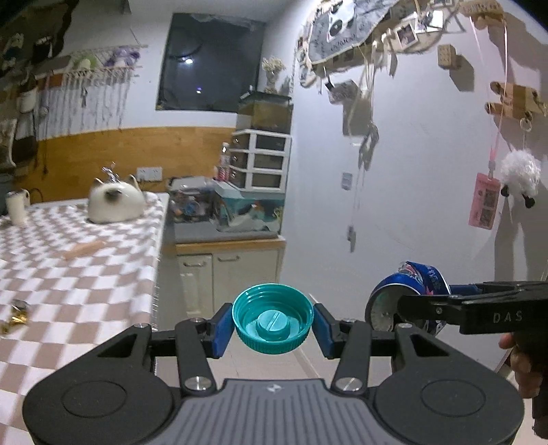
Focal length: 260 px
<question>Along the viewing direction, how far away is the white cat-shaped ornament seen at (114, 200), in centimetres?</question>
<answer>56.8 cm from the camera.</answer>
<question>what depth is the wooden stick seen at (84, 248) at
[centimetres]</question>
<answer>Depth: 39.6 cm.</answer>
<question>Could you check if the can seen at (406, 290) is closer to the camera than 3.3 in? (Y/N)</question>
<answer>N.</answer>
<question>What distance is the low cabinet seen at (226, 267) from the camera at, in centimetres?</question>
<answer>It's roughly 123.3 cm from the lens.</answer>
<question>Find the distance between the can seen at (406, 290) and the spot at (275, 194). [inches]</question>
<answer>Around 43.6 in, point to point.</answer>
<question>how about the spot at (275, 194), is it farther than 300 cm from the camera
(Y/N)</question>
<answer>N.</answer>
